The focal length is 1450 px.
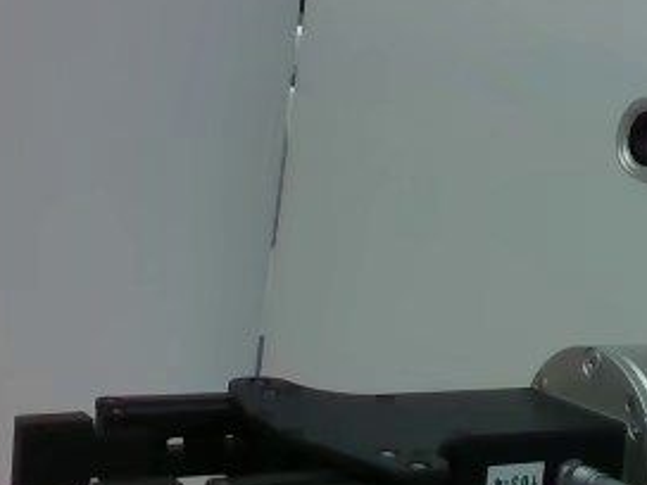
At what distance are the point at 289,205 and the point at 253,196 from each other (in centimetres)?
3.6

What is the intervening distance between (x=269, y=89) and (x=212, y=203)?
97mm

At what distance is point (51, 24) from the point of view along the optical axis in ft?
2.253

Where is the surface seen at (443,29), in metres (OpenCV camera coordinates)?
(0.075, -0.133, 0.901)

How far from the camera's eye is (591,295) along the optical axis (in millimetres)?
854

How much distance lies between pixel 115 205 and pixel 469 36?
0.265 meters

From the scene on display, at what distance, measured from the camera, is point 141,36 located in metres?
0.763

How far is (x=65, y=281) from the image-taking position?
720 mm

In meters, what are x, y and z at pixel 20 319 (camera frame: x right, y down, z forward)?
(-0.143, 0.037, 0.689)

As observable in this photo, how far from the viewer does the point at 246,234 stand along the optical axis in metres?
0.901

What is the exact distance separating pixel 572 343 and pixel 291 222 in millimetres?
198

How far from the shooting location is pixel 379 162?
911 millimetres

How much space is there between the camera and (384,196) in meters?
0.908

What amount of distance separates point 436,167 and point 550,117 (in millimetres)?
77

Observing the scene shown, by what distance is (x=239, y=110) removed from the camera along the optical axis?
2.868 ft

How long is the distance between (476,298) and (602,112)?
0.443 ft

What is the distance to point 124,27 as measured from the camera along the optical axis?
0.748 metres

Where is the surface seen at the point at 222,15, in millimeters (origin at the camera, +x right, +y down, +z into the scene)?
(-58, -132, 842)
